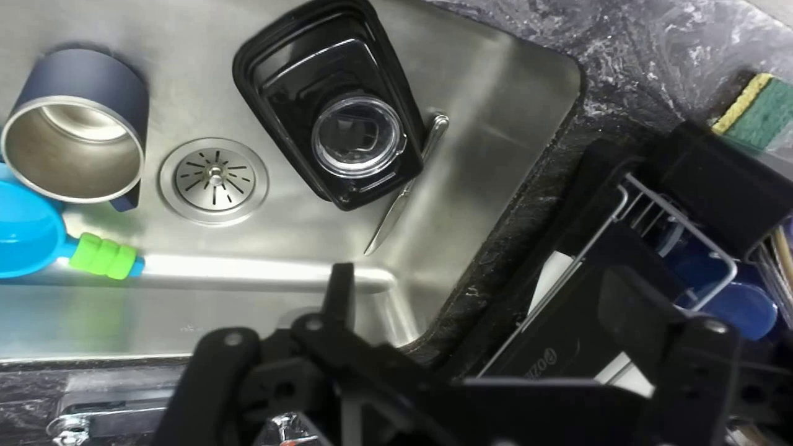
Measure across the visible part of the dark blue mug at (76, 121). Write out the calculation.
Physical size ≈ 12.4 cm
Opposite edges: (64, 200), (87, 49)
Size in pixels = √((87 - 64)² + (200 - 49)²) = 153 px
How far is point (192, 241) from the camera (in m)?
0.540
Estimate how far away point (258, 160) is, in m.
0.491
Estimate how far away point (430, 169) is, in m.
0.555
